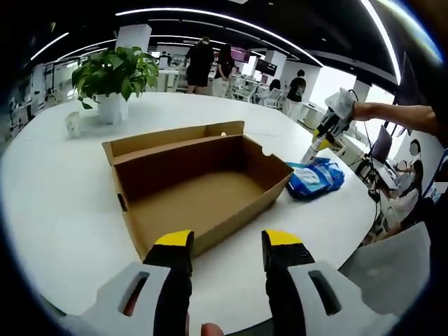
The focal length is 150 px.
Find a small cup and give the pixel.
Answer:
(72, 125)

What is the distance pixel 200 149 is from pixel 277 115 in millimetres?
916

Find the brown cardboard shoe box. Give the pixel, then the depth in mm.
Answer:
[199,186], 305 mm

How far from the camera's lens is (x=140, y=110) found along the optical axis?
0.562 m

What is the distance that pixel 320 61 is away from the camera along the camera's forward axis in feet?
12.355

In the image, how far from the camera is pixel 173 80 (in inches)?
103.41

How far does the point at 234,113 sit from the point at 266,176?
1.804 feet

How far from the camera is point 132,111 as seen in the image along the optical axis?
53.5 centimetres

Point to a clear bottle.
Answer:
(312, 149)

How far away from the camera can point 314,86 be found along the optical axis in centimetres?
448.2

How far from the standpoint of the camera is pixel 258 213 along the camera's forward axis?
27.6cm

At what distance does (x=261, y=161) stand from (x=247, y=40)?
7.088 m

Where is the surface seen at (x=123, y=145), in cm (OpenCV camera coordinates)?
(-25.6, -5.3, 28.8)

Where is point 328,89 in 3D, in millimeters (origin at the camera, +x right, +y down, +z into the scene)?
(3632, -2870, 4005)

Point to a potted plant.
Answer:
(112, 77)

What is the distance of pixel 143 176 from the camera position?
8.91 inches

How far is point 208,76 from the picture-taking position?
8.017ft

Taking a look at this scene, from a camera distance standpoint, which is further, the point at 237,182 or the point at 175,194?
the point at 237,182

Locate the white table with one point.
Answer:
(56,203)

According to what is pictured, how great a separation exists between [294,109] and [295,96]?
448 millimetres

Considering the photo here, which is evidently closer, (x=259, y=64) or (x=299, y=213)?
(x=299, y=213)

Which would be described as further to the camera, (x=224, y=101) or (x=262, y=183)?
(x=224, y=101)
